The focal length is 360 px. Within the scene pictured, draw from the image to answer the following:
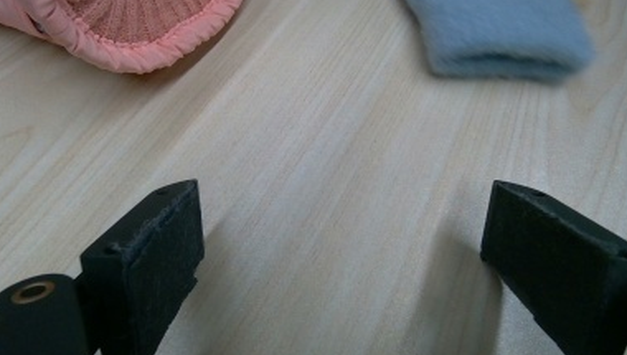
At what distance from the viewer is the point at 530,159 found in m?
0.121

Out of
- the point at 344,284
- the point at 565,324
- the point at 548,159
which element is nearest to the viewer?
the point at 565,324

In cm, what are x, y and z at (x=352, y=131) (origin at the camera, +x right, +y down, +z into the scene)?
(1.4, -1.6, 12.5)

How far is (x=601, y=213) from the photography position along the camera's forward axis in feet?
0.368

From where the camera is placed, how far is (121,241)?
61 millimetres

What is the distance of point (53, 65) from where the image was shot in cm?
13.8

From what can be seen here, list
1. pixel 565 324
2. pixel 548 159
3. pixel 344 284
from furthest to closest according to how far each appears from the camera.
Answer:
pixel 548 159 > pixel 344 284 > pixel 565 324

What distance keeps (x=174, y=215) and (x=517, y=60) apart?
0.439 ft

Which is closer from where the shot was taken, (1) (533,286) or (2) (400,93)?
(1) (533,286)

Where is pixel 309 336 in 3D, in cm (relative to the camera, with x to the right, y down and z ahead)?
(-0.1, 4.2, 9.5)

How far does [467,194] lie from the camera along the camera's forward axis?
0.115 m

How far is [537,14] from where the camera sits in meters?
0.137

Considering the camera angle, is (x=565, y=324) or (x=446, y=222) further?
(x=446, y=222)

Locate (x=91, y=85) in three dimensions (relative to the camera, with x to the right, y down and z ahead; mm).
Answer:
(-83, -35, 133)

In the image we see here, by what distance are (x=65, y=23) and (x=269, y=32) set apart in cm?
7.1

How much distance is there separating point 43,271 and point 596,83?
20.0cm

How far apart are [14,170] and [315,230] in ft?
0.331

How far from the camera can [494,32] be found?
0.132 meters

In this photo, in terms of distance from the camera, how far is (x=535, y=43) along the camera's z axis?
0.424 ft

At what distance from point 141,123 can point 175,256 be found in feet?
0.228

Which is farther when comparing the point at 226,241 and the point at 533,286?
the point at 226,241

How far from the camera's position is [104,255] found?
0.058 m

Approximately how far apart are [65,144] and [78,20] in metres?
0.041
